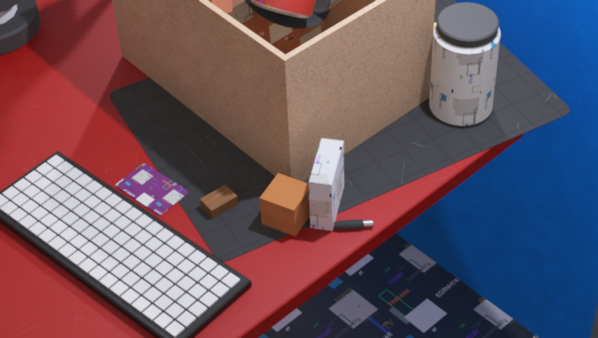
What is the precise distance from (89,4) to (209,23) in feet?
1.38

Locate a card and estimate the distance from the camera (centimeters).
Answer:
[151, 189], 158.5 centimeters

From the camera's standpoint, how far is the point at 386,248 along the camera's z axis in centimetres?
261.5

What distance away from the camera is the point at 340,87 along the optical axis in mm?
1530

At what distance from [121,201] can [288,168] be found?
8.64 inches

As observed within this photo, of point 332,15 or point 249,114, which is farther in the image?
point 332,15

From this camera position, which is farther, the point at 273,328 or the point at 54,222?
the point at 273,328

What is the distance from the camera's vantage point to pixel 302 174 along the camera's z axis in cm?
157.7

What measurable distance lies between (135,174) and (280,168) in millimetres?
196

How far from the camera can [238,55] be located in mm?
1505

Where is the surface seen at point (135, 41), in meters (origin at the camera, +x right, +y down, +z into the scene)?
(-0.235, -0.182, 1.722)

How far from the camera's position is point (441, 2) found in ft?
6.06

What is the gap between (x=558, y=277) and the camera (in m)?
2.27

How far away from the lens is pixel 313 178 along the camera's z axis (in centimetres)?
147.1

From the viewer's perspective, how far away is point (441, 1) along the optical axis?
1.85 m

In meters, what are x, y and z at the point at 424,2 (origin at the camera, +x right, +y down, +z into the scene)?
(0.162, -0.216, 1.558)

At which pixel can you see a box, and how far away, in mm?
[326, 184], 1464 mm

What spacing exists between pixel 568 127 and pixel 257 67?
753 mm

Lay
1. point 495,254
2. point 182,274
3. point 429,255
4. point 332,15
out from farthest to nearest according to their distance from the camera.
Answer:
1. point 429,255
2. point 495,254
3. point 332,15
4. point 182,274
